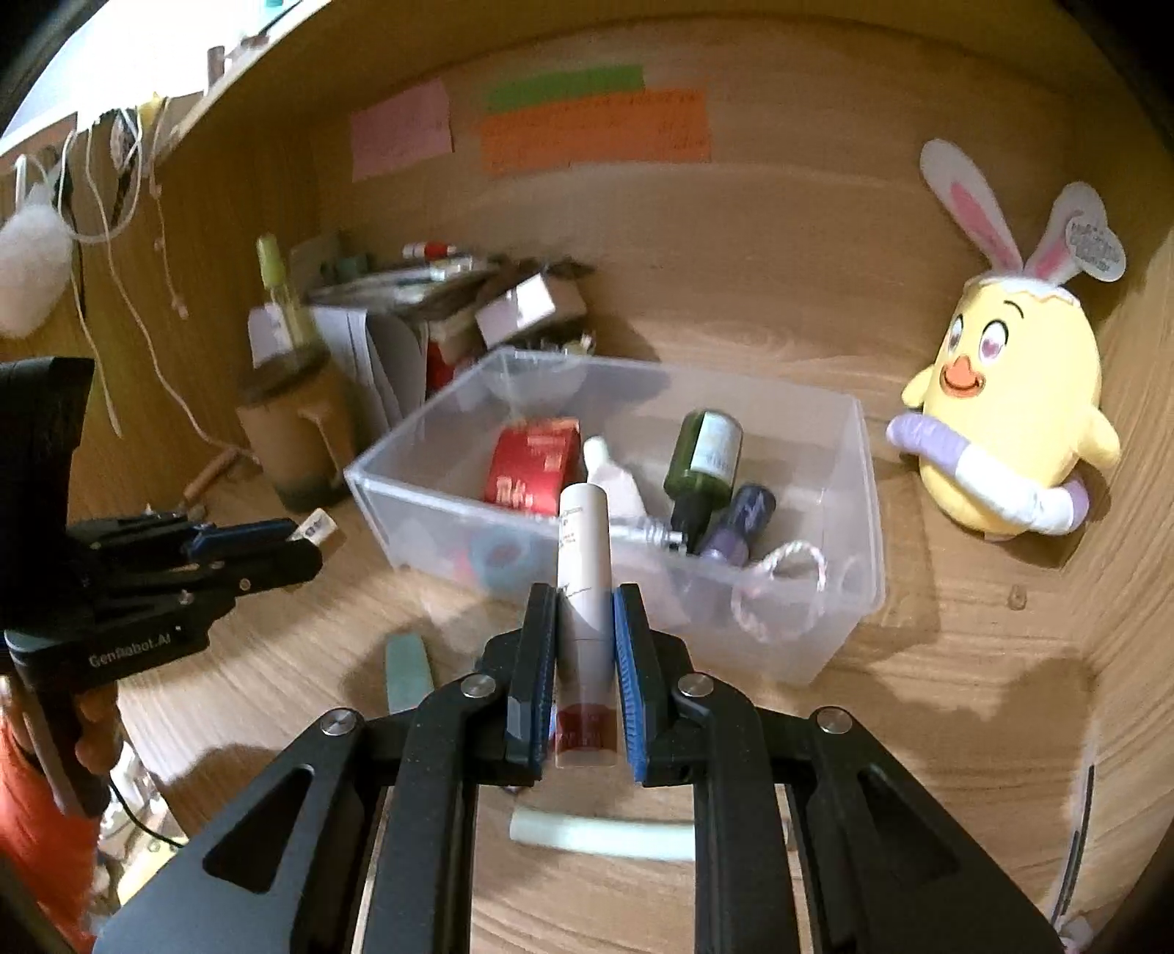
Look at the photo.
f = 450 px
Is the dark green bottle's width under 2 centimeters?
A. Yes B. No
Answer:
B
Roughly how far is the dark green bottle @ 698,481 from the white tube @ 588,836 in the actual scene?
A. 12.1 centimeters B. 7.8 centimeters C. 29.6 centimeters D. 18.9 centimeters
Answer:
D
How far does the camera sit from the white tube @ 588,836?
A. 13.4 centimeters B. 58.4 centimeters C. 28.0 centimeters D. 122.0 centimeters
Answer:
A
